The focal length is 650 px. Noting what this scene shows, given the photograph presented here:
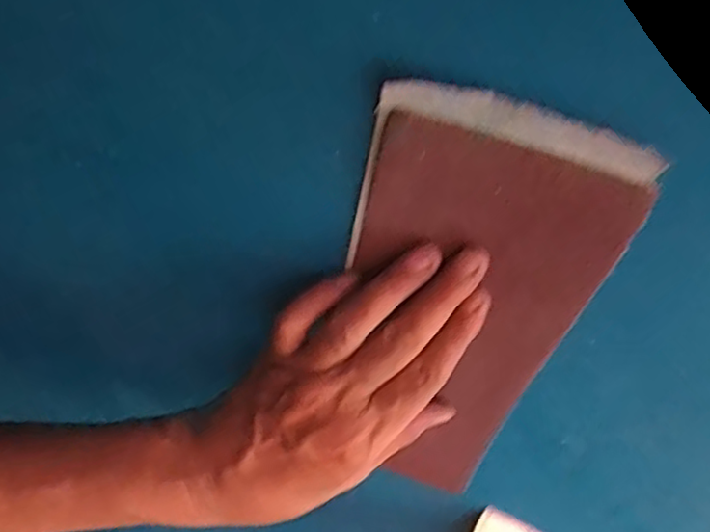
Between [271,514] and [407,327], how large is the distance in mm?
119

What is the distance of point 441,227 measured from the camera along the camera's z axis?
0.271 m

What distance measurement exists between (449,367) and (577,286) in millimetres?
67

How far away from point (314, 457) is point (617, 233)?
161 mm

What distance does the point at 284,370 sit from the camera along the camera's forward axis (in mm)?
307

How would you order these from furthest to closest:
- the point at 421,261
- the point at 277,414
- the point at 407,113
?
the point at 277,414 → the point at 421,261 → the point at 407,113

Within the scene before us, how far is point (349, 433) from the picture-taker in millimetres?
291

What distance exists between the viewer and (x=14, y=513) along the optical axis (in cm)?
31.0

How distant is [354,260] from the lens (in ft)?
0.977

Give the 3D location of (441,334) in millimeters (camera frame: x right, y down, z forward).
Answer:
(38, 31, 290)

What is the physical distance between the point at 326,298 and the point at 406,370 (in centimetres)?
4.9

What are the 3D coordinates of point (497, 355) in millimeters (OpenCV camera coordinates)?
(68, 43, 314)

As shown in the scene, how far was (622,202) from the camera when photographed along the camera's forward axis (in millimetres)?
237

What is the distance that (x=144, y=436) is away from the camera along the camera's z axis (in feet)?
1.053

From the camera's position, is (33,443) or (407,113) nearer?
(407,113)

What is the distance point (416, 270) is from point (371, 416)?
70 millimetres

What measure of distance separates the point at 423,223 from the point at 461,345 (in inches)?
2.37

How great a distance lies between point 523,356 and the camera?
0.308 meters

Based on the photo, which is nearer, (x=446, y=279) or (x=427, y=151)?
(x=427, y=151)

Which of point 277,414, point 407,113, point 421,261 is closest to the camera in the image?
point 407,113

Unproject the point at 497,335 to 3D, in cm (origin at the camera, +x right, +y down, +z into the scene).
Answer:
(6.6, 3.2, 30.4)

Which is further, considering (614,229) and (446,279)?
(446,279)

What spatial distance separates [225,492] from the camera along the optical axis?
0.308 meters
